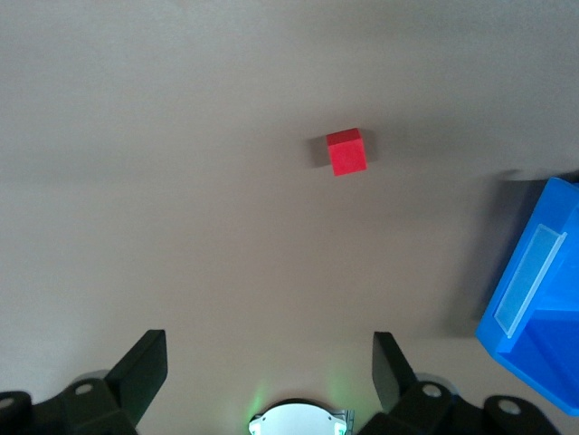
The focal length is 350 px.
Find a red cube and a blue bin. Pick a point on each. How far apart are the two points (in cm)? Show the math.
Red cube: at (345, 144), depth ~ 34.4 cm
Blue bin: at (534, 278), depth ~ 38.6 cm
Gap across the image ~ 25.8 cm
Depth gap = 38.6 - 34.4 = 4.2 cm
Straight-line distance = sqrt(gap across the image**2 + depth gap**2) = sqrt(25.8**2 + 4.2**2) = 26.1 cm
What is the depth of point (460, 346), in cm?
54.7
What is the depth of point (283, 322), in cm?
52.6
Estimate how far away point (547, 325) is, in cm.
48.4
